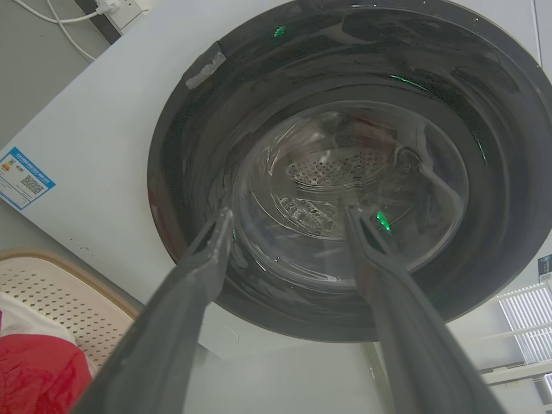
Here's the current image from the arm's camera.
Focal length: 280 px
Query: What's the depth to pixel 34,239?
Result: 19.8 inches.
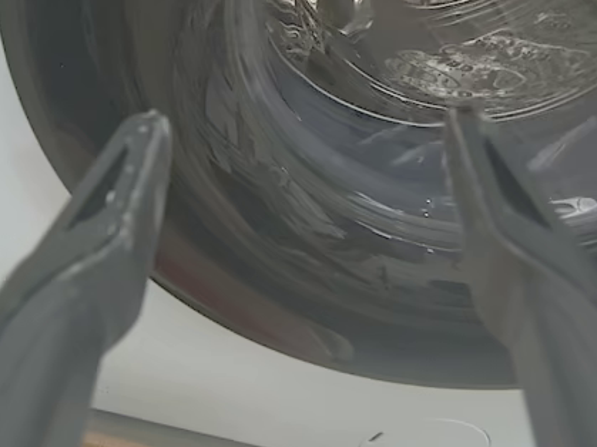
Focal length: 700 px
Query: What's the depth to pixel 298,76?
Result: 15.9 inches.
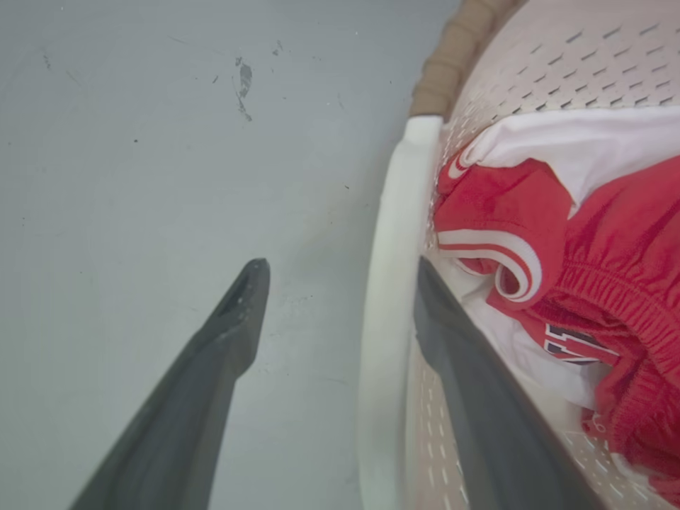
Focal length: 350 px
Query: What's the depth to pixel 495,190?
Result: 7.5 inches.
